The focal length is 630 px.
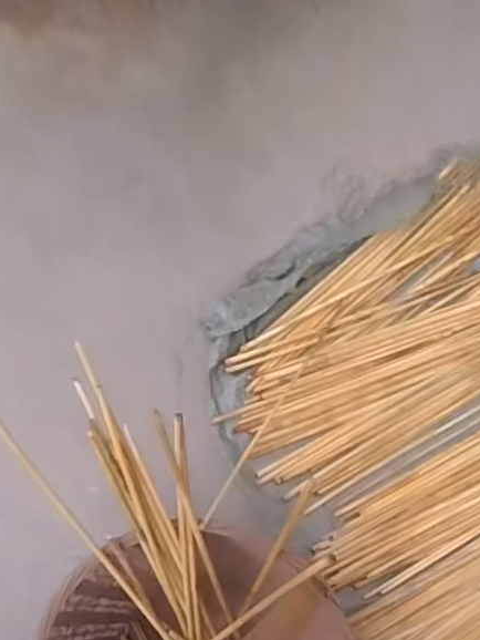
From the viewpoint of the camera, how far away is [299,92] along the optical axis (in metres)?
1.40

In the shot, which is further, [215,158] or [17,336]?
[215,158]

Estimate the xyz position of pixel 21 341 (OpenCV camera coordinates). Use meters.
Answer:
(-0.365, 0.051, 1.145)

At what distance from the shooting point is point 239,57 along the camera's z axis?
4.551 feet

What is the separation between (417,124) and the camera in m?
1.39

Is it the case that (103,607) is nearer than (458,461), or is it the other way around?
(103,607)

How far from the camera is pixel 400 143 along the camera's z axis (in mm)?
1376

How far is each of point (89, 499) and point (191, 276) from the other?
40.9cm

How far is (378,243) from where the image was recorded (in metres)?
1.17

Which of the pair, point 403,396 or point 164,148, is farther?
point 164,148

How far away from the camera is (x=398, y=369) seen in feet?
3.60

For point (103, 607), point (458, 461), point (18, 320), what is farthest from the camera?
point (18, 320)

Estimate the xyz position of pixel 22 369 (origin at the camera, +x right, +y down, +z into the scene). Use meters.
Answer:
(-0.362, 0.096, 1.129)

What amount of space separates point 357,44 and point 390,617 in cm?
110.7

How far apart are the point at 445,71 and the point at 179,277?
0.72m

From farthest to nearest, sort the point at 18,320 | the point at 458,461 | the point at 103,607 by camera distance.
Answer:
the point at 18,320, the point at 458,461, the point at 103,607

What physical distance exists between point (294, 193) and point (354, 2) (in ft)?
1.44

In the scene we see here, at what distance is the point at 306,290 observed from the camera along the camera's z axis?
1.07 metres

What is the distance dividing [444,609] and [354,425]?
0.35 meters

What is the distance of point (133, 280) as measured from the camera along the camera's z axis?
1.12 meters

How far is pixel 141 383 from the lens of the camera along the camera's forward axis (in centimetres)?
109.4

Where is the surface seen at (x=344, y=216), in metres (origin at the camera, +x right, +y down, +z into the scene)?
(0.188, -0.165, 1.178)

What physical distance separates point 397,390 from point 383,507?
0.21 meters
